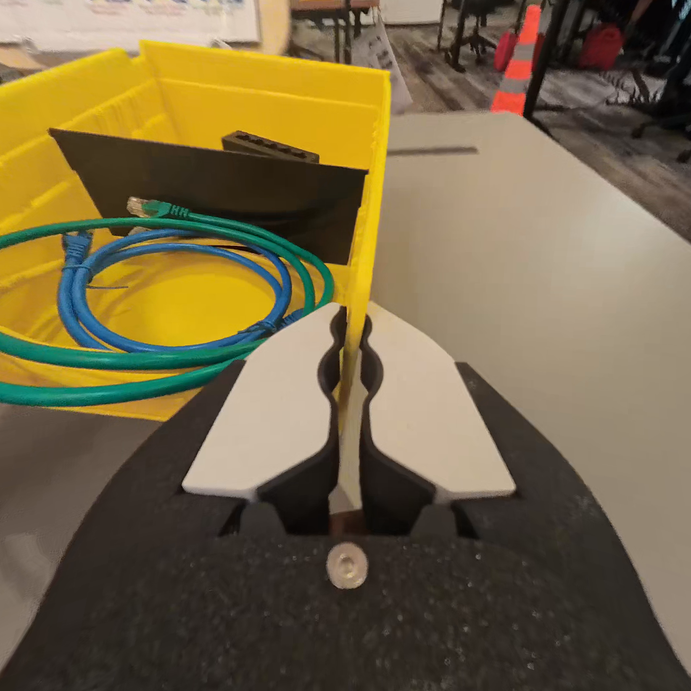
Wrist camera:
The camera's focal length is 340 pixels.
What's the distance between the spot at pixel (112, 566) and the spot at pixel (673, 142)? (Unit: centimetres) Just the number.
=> 334.8
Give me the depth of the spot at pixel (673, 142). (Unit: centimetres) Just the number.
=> 215.4
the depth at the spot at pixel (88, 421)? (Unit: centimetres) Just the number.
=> 22.2
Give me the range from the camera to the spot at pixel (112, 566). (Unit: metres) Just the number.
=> 0.054
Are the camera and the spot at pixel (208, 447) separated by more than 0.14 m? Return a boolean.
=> False
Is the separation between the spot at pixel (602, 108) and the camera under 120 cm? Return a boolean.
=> False
